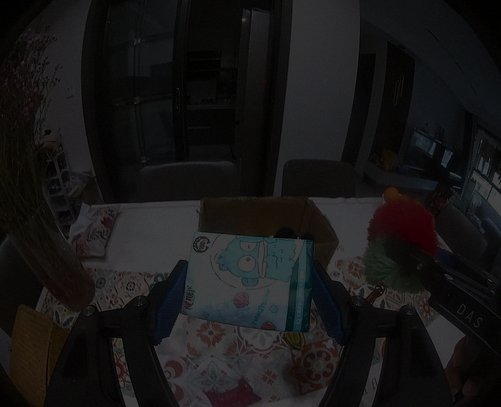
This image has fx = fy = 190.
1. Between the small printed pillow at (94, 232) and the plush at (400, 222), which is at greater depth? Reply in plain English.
That would be the small printed pillow.
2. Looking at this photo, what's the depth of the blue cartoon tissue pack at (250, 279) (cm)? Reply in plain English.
About 9.5 cm from the camera.
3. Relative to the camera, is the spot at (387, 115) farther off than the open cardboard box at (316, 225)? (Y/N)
Y
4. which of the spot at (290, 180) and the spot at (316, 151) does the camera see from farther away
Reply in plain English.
Probably the spot at (316, 151).
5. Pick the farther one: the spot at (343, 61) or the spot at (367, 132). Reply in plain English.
The spot at (367, 132) is the farther one.
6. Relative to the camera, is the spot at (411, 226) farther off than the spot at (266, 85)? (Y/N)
N
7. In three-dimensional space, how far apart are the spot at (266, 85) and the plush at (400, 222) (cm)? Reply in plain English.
~154.7 cm
